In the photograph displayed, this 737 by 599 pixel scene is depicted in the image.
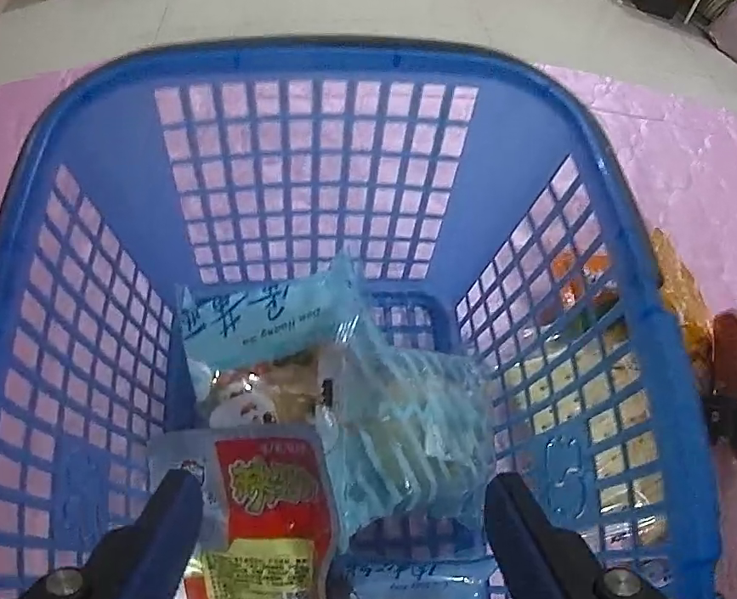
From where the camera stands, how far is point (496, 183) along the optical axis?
185mm

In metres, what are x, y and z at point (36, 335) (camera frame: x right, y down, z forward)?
(-0.087, 0.008, 0.118)

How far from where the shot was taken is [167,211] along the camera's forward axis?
0.617 feet

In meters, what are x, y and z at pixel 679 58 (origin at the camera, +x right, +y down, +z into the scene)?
(0.896, -0.707, 1.195)

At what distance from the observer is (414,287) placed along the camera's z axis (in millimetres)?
247

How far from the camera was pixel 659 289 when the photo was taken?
120 mm

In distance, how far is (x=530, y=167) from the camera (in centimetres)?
16.8

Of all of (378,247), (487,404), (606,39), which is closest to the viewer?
(487,404)

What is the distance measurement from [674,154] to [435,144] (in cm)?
24.9

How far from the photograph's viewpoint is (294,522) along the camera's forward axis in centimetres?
16.2

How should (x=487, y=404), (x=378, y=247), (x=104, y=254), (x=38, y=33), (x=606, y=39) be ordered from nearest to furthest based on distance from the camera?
(x=104, y=254) < (x=487, y=404) < (x=378, y=247) < (x=38, y=33) < (x=606, y=39)

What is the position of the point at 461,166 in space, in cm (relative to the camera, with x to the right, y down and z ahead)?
(3.4, -5.0, 18.8)

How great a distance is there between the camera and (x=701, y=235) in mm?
290

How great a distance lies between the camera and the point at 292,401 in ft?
0.583

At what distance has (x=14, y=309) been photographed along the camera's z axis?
106 mm

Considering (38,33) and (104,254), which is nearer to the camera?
(104,254)

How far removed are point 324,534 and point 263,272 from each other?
0.396 feet

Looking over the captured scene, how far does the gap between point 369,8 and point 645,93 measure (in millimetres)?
901

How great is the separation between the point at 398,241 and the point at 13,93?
0.309 m

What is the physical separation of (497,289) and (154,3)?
1.232m

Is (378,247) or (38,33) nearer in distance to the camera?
(378,247)

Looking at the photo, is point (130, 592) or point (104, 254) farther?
point (104, 254)

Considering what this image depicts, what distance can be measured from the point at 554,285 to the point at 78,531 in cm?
16.6
